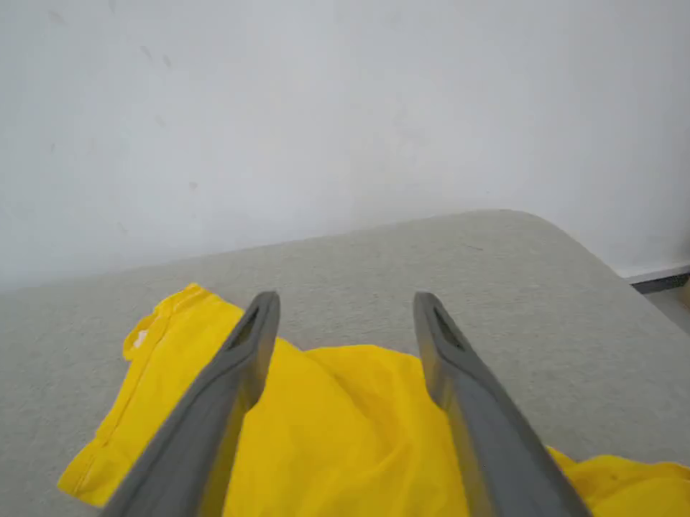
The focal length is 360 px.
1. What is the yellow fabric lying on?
The yellow fabric is lying on a grey surface with a rounded corner.
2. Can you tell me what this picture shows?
A robot gripper's view of a crumpled yellow cloth on a grey surface, with a pale wall behind it.
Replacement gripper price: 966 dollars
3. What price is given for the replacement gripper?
The replacement gripper is priced at 966 dollars.
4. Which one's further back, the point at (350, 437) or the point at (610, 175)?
point at (610, 175)
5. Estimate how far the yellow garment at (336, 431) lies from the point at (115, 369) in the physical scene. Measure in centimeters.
19.5
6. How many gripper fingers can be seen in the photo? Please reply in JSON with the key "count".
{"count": 2}
